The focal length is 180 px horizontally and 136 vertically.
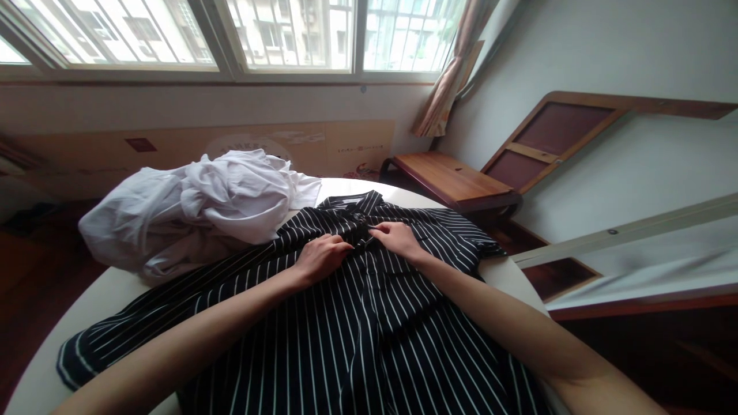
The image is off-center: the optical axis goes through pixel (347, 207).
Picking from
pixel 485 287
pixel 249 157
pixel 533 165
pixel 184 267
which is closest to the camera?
pixel 485 287

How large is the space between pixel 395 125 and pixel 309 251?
4.912 feet

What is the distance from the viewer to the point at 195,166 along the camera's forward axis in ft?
1.22

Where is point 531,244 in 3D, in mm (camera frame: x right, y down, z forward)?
(1142, 306, 1133)

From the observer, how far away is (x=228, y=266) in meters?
0.32

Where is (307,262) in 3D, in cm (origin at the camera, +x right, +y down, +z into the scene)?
(-6.9, 12.3, 31.3)

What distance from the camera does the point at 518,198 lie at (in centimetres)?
107.4

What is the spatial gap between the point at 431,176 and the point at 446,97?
0.69 m

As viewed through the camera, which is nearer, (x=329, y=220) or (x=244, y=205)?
(x=244, y=205)

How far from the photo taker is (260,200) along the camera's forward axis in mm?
338

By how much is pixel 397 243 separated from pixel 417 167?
42.26 inches

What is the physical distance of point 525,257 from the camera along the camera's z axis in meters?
0.71

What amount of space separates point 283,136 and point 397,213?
3.656 ft

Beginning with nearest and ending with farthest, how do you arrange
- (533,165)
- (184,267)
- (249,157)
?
(184,267) < (249,157) < (533,165)

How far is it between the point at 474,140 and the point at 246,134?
5.220 ft

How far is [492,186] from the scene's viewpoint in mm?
1054

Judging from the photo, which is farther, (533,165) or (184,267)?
(533,165)

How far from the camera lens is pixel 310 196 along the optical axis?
54.9 centimetres

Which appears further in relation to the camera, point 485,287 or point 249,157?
point 249,157

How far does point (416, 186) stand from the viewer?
1136mm

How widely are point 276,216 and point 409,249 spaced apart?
0.26 metres

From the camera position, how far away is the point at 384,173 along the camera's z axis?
1519 millimetres

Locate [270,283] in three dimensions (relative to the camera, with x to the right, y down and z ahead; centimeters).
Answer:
(-11.4, 14.9, 27.0)
